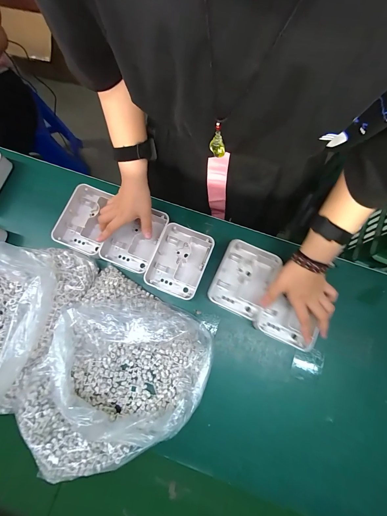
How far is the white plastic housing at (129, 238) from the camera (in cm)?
48.6
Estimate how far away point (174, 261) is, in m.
0.46
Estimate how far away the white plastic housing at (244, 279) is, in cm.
46.7
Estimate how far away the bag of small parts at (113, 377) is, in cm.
39.9
